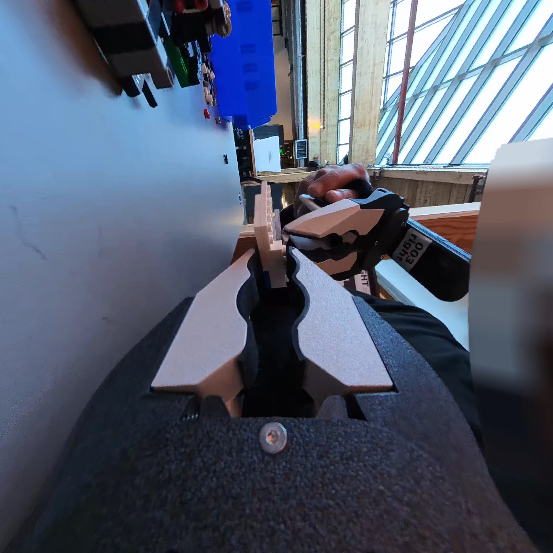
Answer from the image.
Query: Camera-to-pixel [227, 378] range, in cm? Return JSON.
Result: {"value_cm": 6.7}
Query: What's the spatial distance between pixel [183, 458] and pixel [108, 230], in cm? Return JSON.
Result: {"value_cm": 8.7}
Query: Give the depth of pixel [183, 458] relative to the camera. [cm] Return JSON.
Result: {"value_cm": 4.7}
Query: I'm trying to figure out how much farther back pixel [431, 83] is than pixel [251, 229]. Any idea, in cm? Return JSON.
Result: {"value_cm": 390.0}
